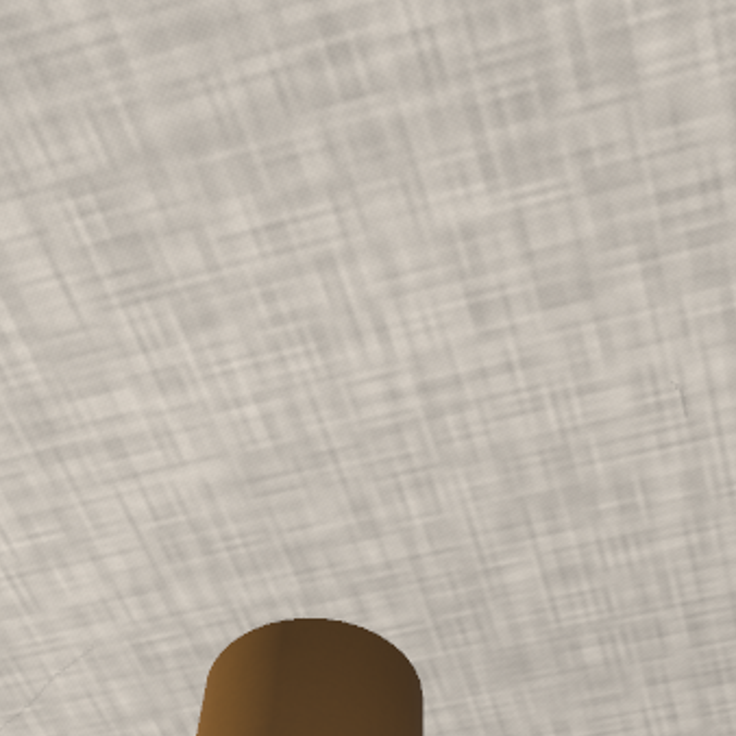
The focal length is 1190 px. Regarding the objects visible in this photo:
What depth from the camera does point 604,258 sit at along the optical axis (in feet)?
0.488

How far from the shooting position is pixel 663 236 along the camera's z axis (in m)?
0.147

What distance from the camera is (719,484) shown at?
0.167 metres

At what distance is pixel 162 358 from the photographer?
158 millimetres

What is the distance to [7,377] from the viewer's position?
161 mm

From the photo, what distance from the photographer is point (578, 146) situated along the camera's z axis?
0.141m

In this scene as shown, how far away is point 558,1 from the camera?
131 millimetres

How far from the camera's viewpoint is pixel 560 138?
140 mm

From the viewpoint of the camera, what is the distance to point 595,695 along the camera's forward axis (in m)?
0.190
